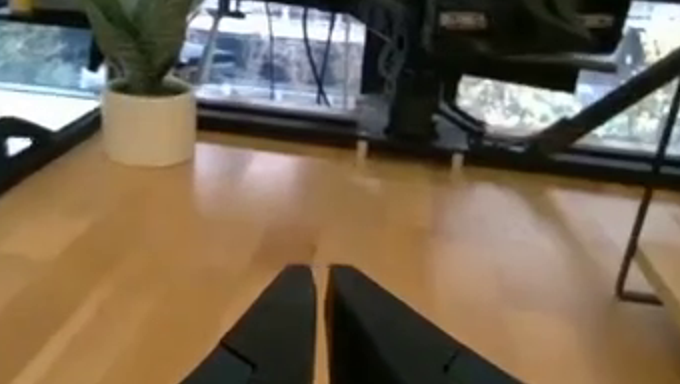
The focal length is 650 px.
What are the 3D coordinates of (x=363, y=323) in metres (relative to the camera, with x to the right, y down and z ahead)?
(0.003, 0.017, 0.083)

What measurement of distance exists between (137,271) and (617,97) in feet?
1.783

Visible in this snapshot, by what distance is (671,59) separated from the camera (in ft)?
2.359

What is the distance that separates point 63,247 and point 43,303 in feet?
0.260

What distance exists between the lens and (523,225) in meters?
0.626

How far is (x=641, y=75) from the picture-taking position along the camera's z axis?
72.5 cm

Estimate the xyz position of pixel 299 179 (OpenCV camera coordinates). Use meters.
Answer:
(-0.044, -0.013, 0.671)

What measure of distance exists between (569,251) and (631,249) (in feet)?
0.253

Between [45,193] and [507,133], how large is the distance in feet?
1.758

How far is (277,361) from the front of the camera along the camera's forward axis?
0.071 meters

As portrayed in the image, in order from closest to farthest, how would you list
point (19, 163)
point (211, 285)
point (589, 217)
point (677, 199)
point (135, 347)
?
point (135, 347)
point (211, 285)
point (19, 163)
point (589, 217)
point (677, 199)

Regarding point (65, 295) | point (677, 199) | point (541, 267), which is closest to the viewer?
point (65, 295)

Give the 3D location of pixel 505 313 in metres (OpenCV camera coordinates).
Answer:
(0.115, 0.086, 0.477)

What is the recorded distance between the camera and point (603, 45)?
619 mm

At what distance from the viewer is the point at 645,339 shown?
18.52 inches

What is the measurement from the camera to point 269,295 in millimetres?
90

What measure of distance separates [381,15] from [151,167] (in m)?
0.325

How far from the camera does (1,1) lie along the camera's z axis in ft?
6.722

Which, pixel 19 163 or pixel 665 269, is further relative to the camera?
pixel 19 163

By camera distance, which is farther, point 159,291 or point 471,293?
point 471,293

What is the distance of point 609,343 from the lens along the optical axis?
1.506ft

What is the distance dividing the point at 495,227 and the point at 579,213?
109 mm

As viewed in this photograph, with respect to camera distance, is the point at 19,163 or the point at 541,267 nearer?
the point at 541,267
